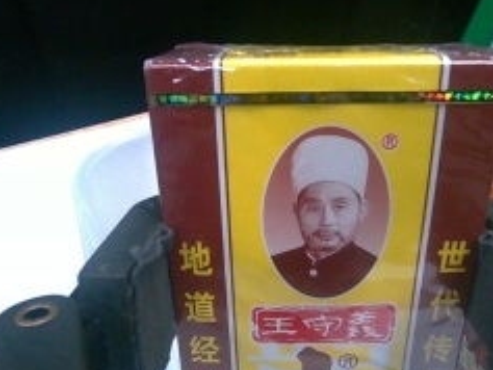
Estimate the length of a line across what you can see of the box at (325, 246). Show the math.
Real size ≈ 5.6 cm
Edge pixels: (173, 246), (475, 246)
Size in pixels = 475 - 173 = 302 px
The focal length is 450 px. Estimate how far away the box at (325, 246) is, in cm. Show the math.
Depth = focal length · real size / size in pixels = 450 · 5.6 / 302 = 8.3 cm
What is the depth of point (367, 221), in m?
0.083
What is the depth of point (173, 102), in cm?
7.6
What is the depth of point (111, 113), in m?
1.180
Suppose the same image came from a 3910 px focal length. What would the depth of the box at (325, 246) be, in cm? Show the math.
Depth = focal length · real size / size in pixels = 3910 · 5.6 / 302 = 72.5 cm
